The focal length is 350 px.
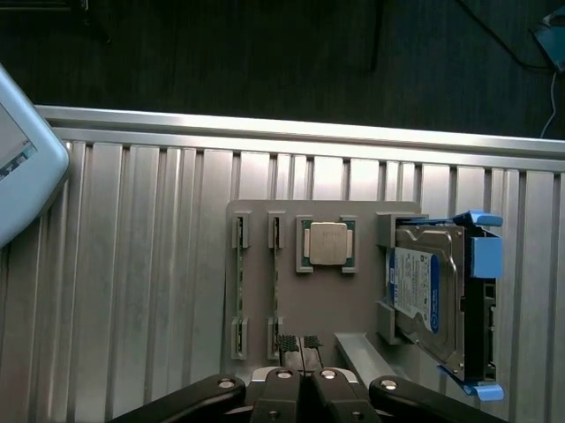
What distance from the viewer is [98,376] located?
0.364 metres

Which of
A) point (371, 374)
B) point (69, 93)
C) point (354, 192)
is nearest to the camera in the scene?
point (371, 374)

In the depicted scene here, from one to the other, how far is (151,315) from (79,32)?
1.275m

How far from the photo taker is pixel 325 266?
36.8 centimetres

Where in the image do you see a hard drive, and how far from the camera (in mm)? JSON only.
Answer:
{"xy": [432, 295], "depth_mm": 263}

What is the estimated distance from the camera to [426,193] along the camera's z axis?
0.382 metres

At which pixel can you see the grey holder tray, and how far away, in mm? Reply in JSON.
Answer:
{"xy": [341, 308], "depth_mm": 368}

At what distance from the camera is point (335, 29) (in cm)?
126.2

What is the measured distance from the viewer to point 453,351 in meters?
0.233

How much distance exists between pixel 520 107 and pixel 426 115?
37.2 cm

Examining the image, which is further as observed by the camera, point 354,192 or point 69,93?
point 69,93

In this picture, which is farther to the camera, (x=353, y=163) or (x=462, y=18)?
(x=462, y=18)

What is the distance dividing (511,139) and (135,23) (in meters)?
1.295

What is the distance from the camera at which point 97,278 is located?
1.206 feet

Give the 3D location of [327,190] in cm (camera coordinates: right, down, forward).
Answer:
(5.0, -2.7, 37.9)

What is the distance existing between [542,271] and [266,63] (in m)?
1.104

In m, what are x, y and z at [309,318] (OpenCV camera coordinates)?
(0.029, 0.109, 0.366)

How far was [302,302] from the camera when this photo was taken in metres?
0.366

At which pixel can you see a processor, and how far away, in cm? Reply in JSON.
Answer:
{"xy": [326, 243], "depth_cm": 35.5}

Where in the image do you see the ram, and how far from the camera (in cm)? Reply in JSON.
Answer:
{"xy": [275, 283], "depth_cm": 35.9}

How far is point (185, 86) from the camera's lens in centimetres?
121.9
